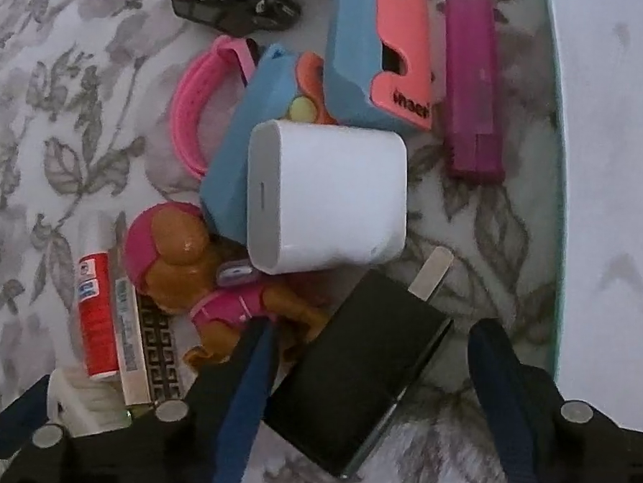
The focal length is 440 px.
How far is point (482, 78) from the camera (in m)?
0.150
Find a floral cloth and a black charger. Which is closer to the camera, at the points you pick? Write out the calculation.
Floral cloth: pixel (36, 114), depth ≈ 22.9 cm
Black charger: pixel (335, 402), depth ≈ 10.1 cm
Depths: 10.1 < 22.9
Closer: black charger
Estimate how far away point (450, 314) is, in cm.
13.9
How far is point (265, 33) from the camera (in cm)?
19.0
